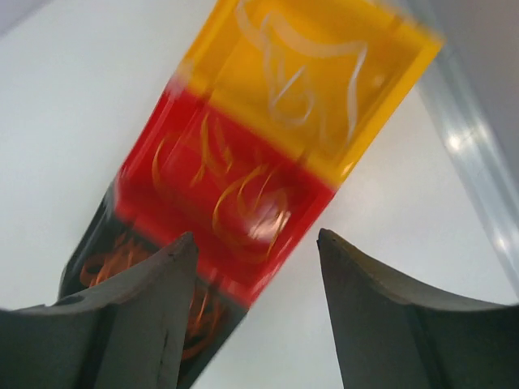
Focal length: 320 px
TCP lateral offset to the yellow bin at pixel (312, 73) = Right 5 centimeters.
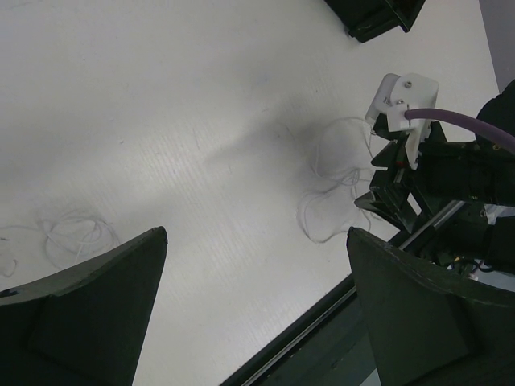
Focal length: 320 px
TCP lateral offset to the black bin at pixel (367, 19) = Right 14 centimeters.
